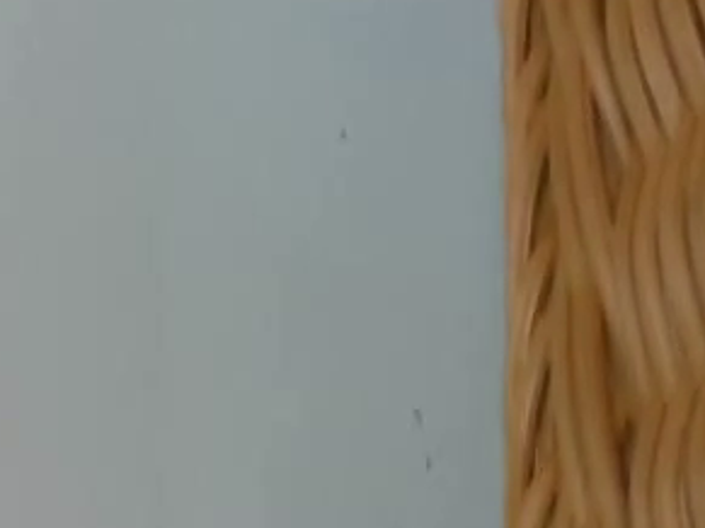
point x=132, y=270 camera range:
30.0 centimeters
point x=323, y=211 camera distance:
33.4 centimeters
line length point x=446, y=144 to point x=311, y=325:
6.6 centimeters
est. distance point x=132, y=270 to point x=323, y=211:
5.3 centimeters
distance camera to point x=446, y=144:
36.4 centimeters
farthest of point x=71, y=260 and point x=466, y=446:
point x=466, y=446
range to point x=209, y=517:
29.3 centimeters
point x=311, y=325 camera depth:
32.3 centimeters
